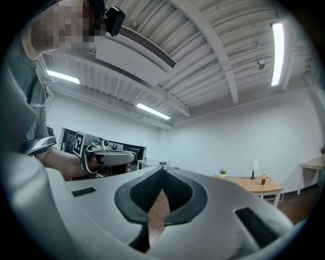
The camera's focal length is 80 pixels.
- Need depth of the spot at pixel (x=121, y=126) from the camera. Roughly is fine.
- approx. 111 inches
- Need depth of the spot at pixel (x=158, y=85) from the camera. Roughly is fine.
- approx. 76 inches
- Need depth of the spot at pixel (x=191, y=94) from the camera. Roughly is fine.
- approx. 83 inches
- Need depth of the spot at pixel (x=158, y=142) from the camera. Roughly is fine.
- approx. 150 inches
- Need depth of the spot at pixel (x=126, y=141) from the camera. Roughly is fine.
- approx. 113 inches
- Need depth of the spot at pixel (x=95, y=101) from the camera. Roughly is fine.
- approx. 75 inches
